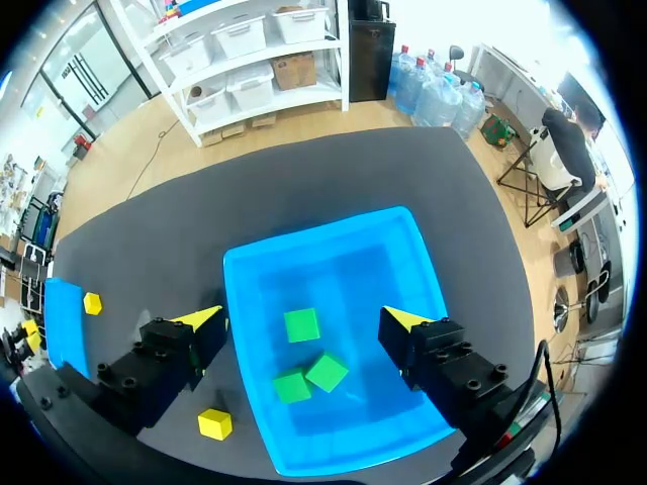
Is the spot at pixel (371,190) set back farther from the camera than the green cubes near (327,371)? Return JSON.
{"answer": true}
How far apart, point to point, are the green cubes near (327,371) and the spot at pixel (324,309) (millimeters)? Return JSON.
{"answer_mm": 68}
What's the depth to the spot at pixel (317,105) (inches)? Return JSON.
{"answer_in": 53.8}
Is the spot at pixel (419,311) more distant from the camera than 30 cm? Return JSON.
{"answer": false}
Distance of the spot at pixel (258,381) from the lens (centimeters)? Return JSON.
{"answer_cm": 14.6}
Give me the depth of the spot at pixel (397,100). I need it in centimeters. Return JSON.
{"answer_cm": 123.7}
